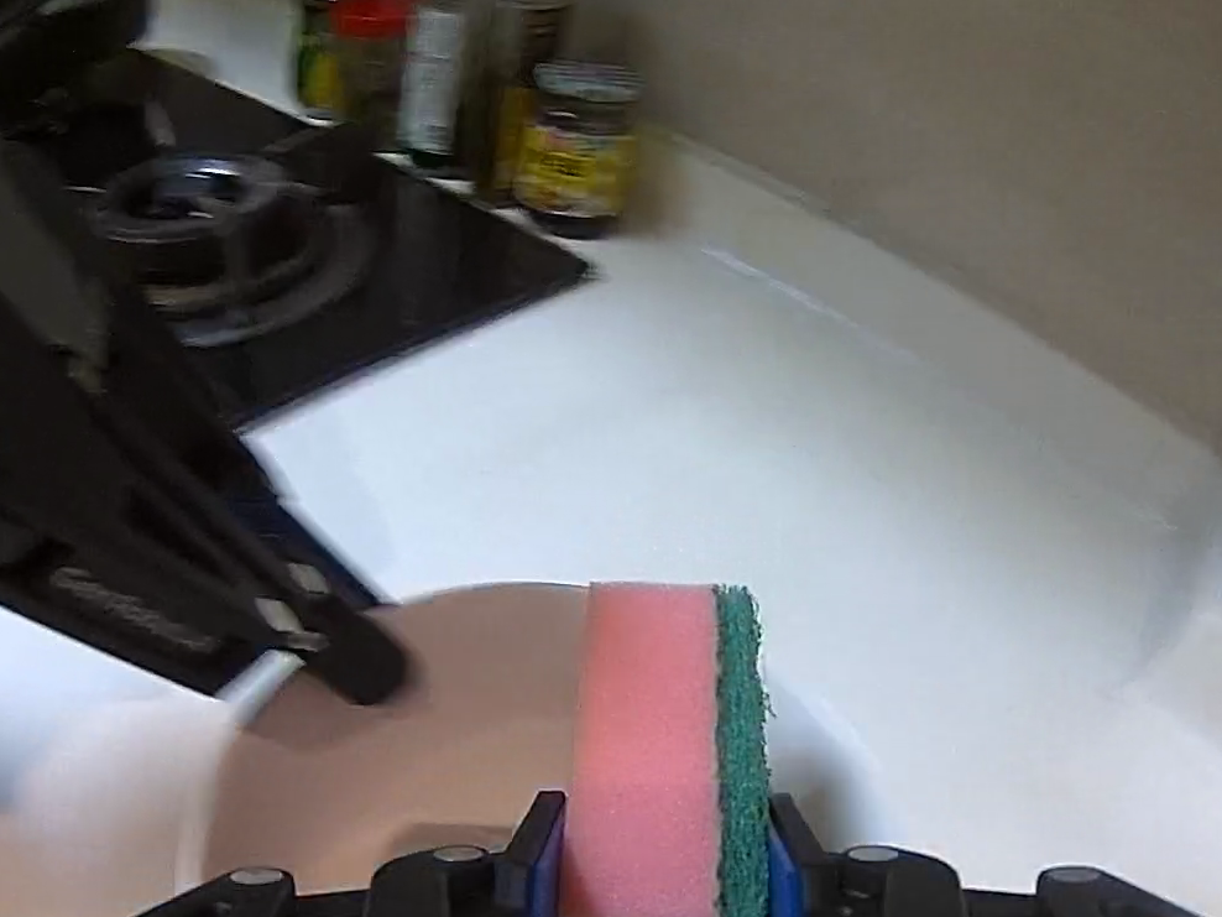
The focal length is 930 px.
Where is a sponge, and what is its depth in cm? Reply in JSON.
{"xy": [666, 806], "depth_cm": 12.4}
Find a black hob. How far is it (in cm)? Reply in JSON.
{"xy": [294, 258], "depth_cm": 42.5}
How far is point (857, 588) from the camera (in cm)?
36.6
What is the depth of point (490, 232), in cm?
51.0
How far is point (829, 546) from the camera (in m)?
0.381
